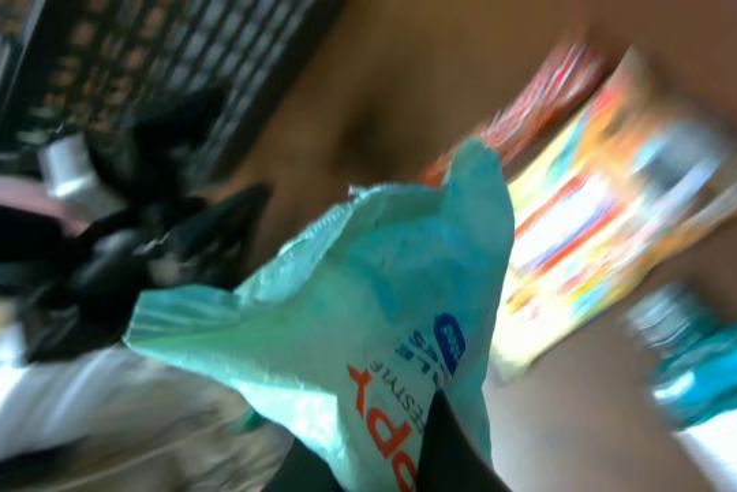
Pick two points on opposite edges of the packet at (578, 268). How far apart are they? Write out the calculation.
Actual size ≈ 24.1 cm
Endpoints: (494, 363), (710, 121)
Size in the image = √((710 − 494)² + (363 − 121)²) = 324 px
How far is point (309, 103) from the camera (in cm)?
53.6
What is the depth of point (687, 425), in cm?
28.4
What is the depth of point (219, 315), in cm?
7.3
